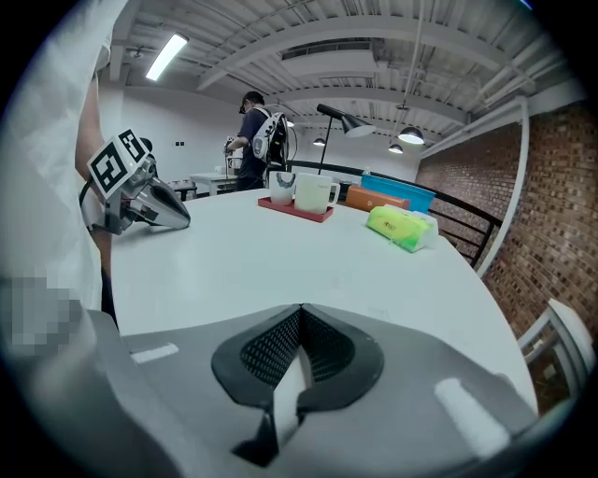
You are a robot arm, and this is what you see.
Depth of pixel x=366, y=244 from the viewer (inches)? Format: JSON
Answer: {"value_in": 10.0}
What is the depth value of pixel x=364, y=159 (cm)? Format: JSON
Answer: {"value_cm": 488.4}
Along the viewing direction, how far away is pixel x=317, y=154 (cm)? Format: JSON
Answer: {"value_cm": 545.3}
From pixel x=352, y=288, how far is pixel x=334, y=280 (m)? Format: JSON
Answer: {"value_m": 0.022}
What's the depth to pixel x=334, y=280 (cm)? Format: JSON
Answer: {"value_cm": 15.9}
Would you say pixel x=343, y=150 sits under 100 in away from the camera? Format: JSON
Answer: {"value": false}
